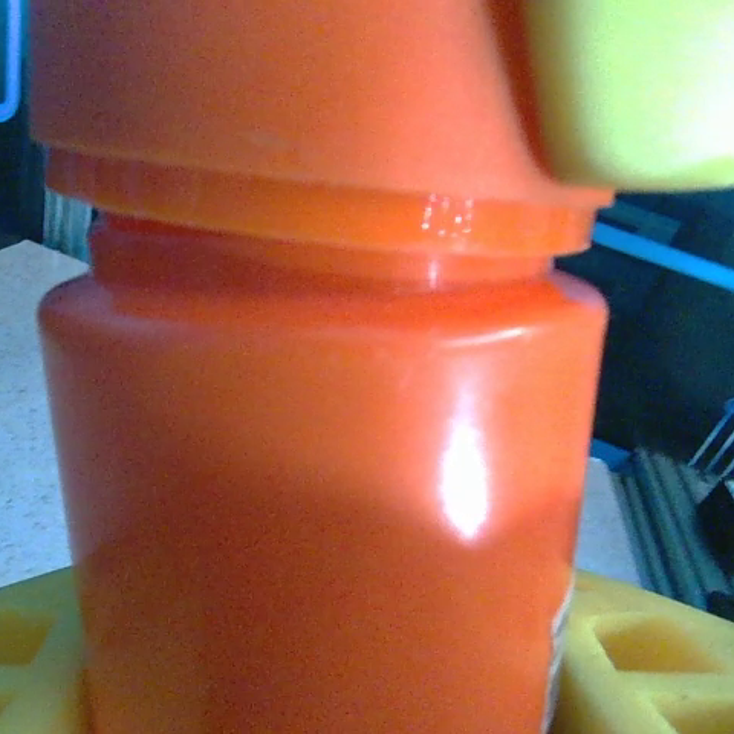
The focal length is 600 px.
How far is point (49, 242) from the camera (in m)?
0.73
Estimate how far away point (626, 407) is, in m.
0.66
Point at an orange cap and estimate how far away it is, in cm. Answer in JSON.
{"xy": [248, 115], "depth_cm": 4.1}
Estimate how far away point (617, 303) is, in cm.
61.5
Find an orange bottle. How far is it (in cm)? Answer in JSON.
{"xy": [323, 366], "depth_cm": 4.4}
